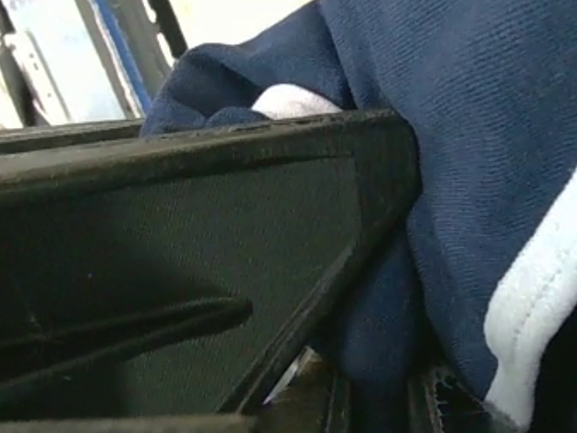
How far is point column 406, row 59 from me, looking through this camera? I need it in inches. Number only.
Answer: 3.9
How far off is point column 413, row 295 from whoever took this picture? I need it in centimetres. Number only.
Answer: 11.2
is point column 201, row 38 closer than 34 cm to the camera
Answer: Yep
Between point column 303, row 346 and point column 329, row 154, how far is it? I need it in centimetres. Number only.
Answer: 2.8
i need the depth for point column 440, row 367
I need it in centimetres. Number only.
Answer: 11.3
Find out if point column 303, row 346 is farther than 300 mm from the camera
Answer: Nope
